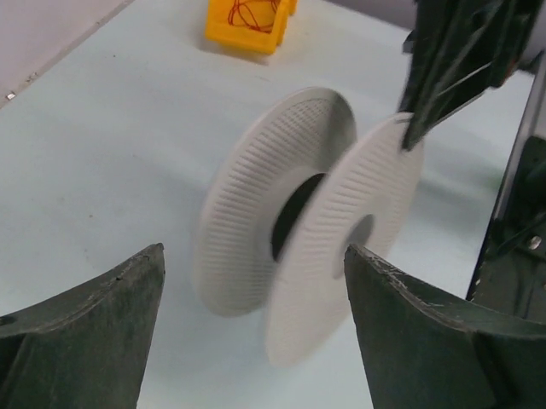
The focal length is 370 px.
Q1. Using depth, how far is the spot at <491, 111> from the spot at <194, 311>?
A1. 0.545 m

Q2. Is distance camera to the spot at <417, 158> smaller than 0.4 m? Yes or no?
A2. yes

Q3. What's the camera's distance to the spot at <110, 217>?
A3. 0.470 m

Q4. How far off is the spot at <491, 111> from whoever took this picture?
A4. 0.594 m

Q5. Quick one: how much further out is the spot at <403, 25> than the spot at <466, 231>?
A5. 0.208 m

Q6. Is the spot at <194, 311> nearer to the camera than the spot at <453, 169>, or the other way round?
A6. the spot at <194, 311>

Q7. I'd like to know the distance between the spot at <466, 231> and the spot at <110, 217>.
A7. 0.466 m

